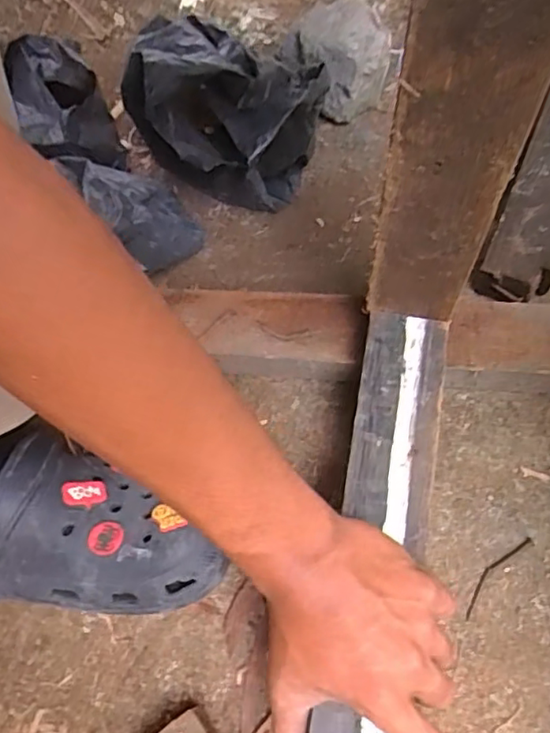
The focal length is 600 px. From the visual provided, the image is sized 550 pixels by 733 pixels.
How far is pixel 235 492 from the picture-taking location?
10.67 inches

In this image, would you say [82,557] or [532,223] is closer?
[82,557]

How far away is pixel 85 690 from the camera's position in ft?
1.310

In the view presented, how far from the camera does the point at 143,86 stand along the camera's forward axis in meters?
0.443

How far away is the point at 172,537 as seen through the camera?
35.9 centimetres

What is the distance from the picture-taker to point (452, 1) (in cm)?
22.7

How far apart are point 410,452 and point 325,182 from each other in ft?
1.025

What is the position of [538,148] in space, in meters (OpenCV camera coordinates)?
(0.229, -0.189, 0.514)

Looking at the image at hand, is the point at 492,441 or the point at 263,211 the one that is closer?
the point at 492,441

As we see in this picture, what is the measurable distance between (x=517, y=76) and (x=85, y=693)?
43.3 centimetres

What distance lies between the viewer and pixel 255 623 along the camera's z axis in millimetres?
401

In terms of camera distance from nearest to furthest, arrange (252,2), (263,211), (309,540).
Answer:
(309,540)
(263,211)
(252,2)

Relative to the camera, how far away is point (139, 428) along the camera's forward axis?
23.0 centimetres

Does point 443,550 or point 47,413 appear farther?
point 443,550

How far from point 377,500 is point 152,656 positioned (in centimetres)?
18.9

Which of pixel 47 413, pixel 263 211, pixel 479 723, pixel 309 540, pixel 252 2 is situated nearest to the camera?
pixel 47 413

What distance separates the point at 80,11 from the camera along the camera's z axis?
2.551 ft

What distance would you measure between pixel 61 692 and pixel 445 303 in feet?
1.194

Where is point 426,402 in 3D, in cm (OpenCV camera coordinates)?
(10.0, 2.4, 38.8)

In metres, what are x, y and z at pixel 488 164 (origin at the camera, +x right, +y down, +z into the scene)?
(0.104, -0.097, 0.288)

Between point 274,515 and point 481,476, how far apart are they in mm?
208

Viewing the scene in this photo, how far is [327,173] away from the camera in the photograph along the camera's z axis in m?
0.587

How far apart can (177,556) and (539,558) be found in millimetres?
247
